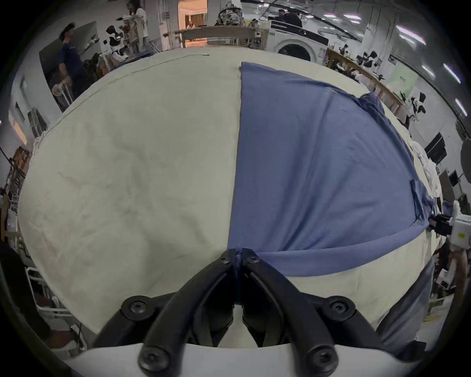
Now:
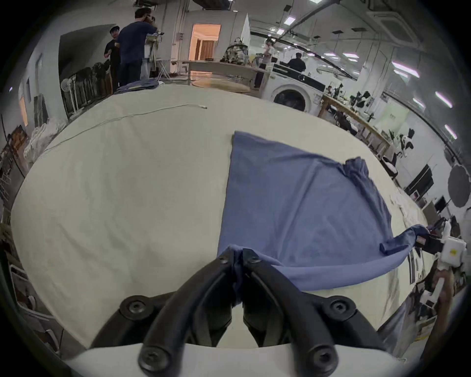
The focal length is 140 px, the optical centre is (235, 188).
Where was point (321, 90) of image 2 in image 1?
[325, 44]
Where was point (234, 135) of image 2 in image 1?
[242, 66]
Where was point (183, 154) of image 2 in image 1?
[191, 79]
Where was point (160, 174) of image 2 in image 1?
[167, 94]
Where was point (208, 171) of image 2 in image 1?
[219, 86]
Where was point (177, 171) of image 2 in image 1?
[186, 89]
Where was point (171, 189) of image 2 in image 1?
[179, 100]
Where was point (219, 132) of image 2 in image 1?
[226, 65]
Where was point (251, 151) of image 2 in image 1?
[261, 74]
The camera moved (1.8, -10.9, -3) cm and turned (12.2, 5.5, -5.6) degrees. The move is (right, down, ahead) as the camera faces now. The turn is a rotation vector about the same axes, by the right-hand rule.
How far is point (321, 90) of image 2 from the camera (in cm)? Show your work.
Match in image 1: (325, 44)
Lens distortion: too large to triangulate
Estimated depth ≈ 99.8 cm
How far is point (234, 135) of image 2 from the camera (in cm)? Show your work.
Match in image 1: (242, 66)
Lens distortion: too large to triangulate
Estimated depth ≈ 37.0 cm
